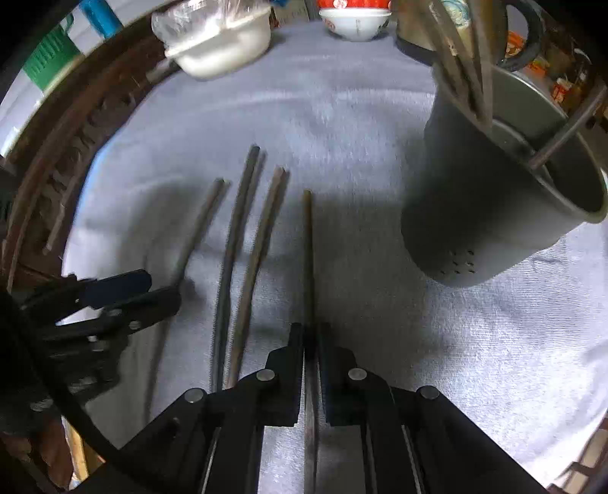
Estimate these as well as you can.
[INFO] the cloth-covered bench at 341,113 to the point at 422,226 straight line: 14 cm
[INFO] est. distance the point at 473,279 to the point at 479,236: 5 cm
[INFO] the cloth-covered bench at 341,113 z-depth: 17 cm
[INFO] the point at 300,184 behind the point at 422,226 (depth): 6 cm
